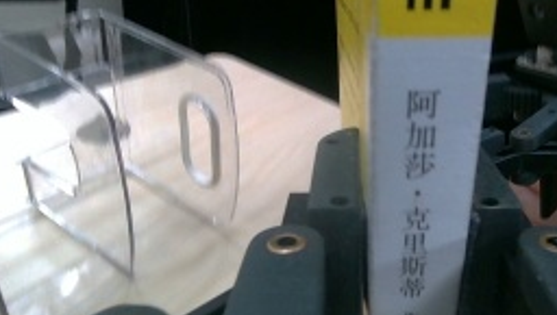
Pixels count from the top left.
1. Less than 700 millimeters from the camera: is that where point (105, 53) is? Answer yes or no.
yes
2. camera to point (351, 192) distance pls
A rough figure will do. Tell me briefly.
82 millimeters from the camera.
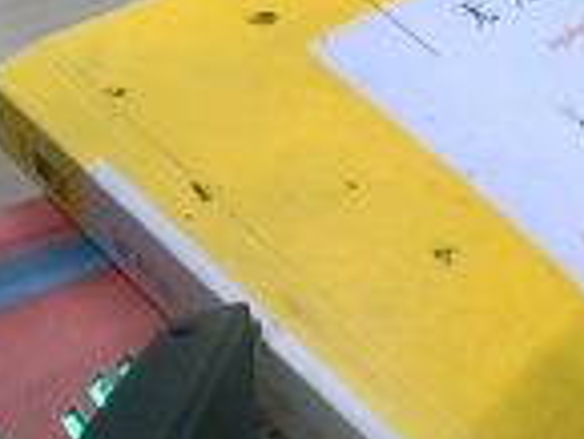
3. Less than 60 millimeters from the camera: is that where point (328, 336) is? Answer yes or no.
no
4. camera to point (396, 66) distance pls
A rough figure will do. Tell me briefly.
122 millimeters from the camera.
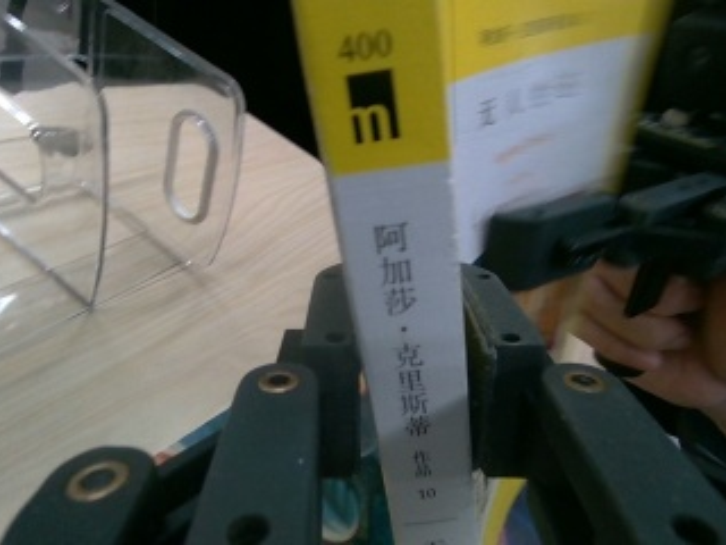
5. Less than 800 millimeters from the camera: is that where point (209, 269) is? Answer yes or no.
yes
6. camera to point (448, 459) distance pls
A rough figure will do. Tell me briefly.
80 millimeters from the camera.
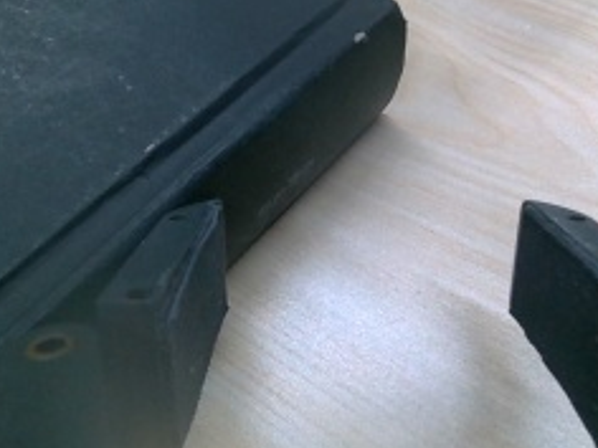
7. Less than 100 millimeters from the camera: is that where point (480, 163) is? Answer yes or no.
no
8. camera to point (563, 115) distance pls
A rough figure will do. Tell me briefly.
149 millimeters from the camera.
